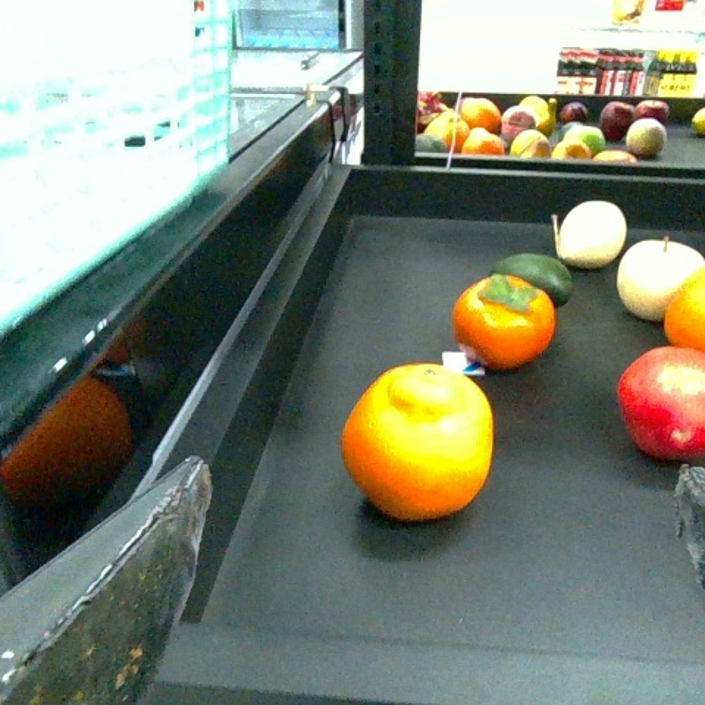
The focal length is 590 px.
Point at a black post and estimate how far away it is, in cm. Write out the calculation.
Location: (392, 21)
Edge pixels: (365, 81), (416, 82)
Apparent size = √((416 - 365)² + (82 - 81)²) = 51 px
True size ≈ 7.3 cm
Depth = focal length × true size / apparent size = 590 × 7.3 / 51 = 84.5 cm
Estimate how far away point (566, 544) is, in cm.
37.5
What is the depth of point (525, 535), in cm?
38.0
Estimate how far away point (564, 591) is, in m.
0.346
